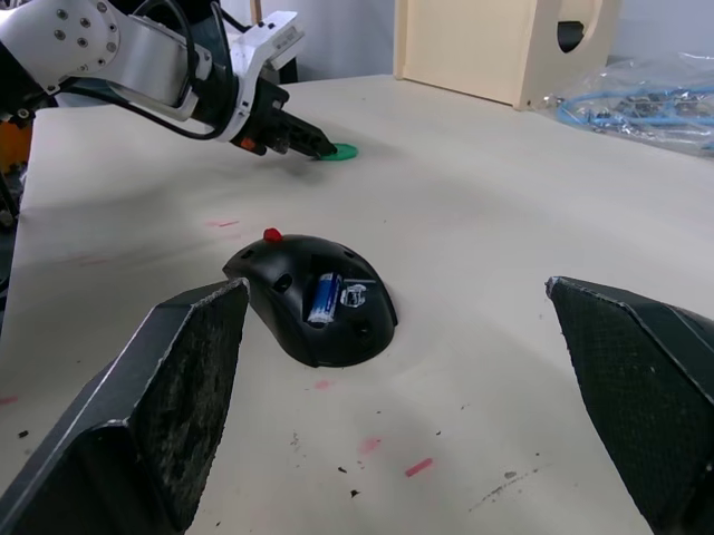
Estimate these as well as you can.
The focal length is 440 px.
Distance of the battery located at (325, 299) from the lens, in centimetres? -> Looks like 20.8 cm.
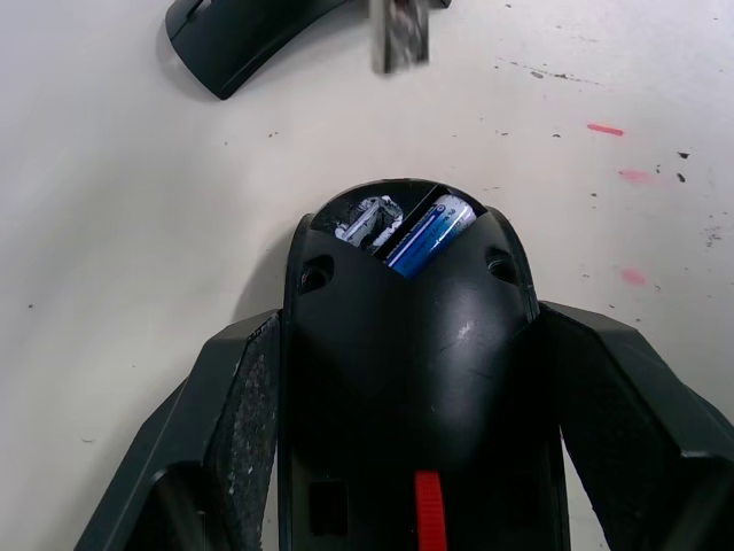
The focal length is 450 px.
Distance of the receiver located at (371, 222) from the lens, in centimetres? -> Looks like 10.7 cm.
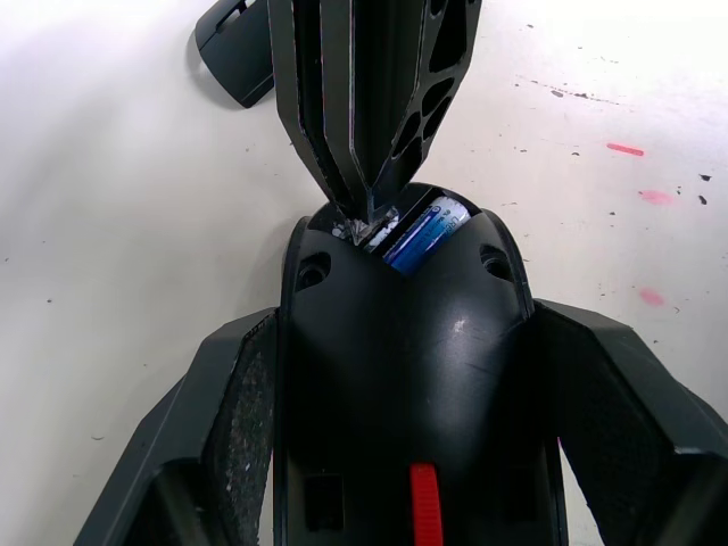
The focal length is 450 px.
Distance of the spot at (173, 151) from the lens, in centimetres? -> Looks like 16.2 cm.
